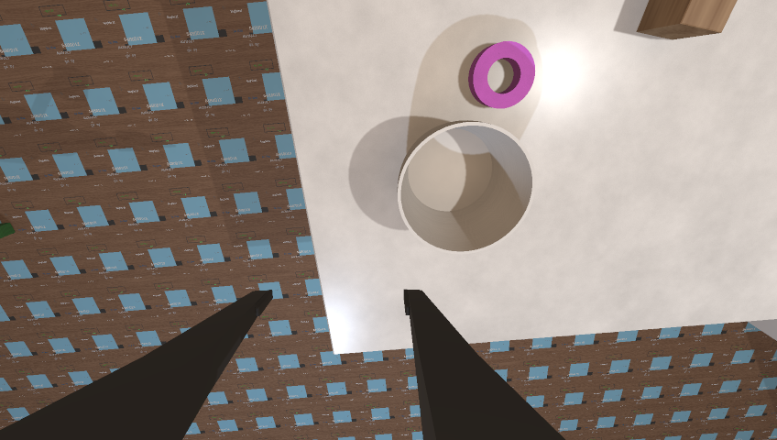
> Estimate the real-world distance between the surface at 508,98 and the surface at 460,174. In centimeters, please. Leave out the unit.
9.0
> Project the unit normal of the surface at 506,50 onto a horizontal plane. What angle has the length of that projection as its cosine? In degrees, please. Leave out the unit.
90
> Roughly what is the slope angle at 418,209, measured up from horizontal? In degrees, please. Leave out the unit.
77
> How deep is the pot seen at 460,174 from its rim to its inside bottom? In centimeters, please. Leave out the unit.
7.7
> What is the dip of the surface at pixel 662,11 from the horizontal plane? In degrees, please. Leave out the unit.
90
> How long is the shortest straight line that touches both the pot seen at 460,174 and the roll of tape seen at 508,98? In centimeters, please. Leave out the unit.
2.2
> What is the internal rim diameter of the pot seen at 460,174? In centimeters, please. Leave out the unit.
11.8
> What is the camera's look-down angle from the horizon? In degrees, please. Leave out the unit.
67
